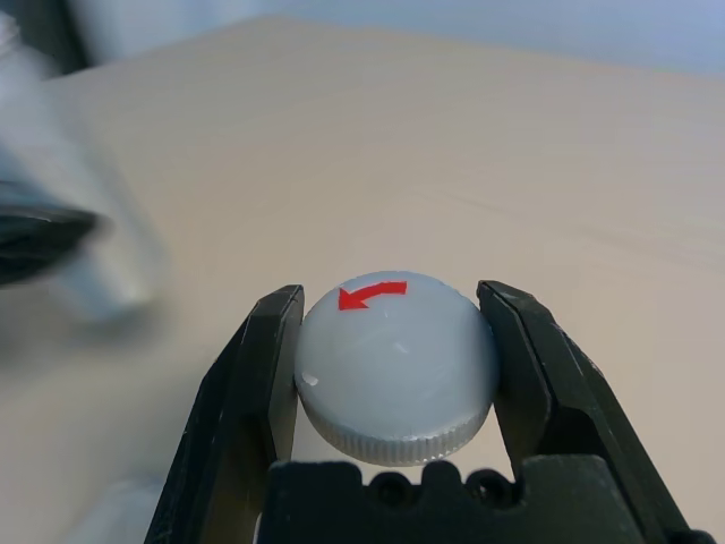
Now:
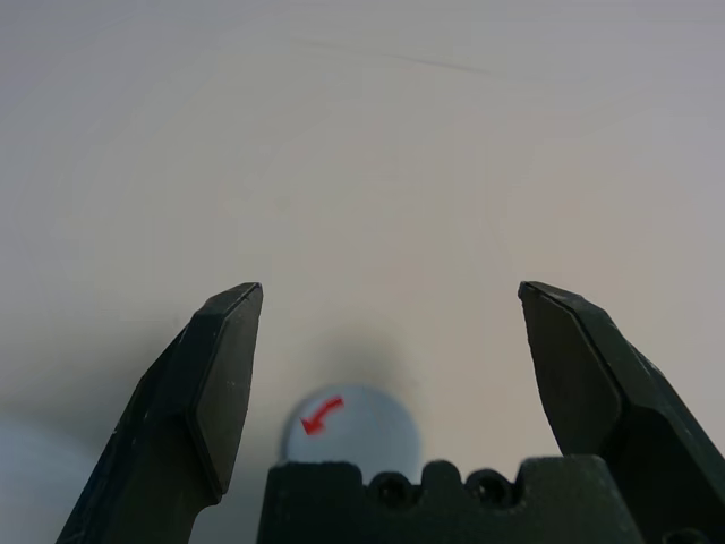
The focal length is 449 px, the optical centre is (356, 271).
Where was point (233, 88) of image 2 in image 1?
[426, 249]
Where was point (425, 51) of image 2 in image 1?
[597, 230]
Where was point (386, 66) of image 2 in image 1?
[561, 242]
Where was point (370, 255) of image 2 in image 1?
hidden
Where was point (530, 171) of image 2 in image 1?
[707, 381]
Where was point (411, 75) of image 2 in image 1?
[584, 255]
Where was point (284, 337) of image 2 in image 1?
hidden
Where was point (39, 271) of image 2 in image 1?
hidden
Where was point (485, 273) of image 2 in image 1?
hidden
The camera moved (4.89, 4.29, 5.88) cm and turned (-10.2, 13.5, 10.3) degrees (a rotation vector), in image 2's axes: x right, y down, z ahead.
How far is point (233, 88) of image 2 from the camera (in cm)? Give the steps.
In image 1: (426, 249)
Lens distortion: small
Without the rotation = (426, 249) rotated by (10.2, -13.5, -10.3) degrees = (308, 165)
Parallax in y = 165 − 88 = 77 px
Pixels from centre = 165 − 271 = -106 px
Depth = (focal length × move down − pixels from centre × move ahead) / parallax = (449 × 4.29 − (-106) × 5.88) / 77 = (1926.21 − (-623.28)) / 77 = 2549.49 / 77 = 33.1 cm
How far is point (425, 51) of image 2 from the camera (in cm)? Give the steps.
In image 1: (597, 230)
Lens distortion: small
Without the rotation = (597, 230) rotated by (10.2, -13.5, -10.3) degrees = (463, 123)
Parallax in y = 123 − 51 = 72 px
Pixels from centre = 123 − 271 = -148 px
Depth = (focal length × move down − pixels from centre × move ahead) / parallax = (449 × 4.29 − (-148) × 5.88) / 72 = (1926.21 − (-870.24)) / 72 = 2796.45 / 72 = 38.8 cm
